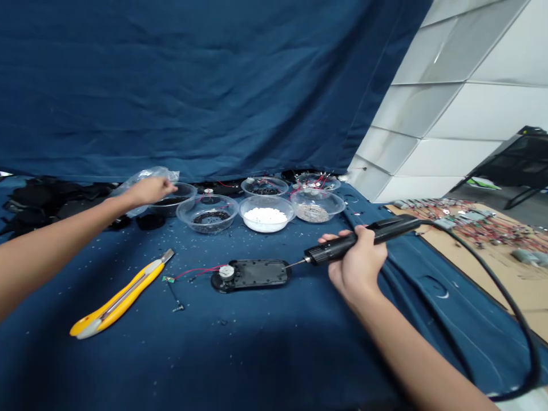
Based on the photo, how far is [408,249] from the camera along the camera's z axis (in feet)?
1.424

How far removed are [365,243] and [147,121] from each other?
59.5 centimetres

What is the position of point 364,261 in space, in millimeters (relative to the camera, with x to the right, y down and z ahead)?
(119, 99, 247)

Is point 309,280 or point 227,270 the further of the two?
point 309,280

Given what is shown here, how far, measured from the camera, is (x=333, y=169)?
646 mm

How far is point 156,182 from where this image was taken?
370 mm

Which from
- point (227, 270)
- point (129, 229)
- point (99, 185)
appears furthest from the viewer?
point (99, 185)

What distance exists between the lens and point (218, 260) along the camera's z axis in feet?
1.152

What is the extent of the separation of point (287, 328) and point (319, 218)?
316 mm

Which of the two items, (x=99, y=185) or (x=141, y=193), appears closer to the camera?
(x=141, y=193)

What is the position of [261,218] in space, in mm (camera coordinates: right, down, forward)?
(-34, 46, 460)

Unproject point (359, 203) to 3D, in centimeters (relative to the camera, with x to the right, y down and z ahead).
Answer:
(26.9, -0.9, 59.2)

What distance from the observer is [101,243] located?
14.02 inches

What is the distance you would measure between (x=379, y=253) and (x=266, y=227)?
0.764ft

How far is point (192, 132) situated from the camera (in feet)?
1.518

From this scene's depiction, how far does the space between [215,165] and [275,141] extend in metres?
0.201

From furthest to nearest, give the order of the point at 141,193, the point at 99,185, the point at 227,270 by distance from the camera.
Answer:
the point at 99,185, the point at 141,193, the point at 227,270

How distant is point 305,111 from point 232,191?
13.72 inches

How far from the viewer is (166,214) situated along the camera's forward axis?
0.448 meters

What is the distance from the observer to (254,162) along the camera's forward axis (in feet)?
1.841

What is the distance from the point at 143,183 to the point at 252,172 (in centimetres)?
31.9

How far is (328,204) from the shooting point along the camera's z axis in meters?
0.595
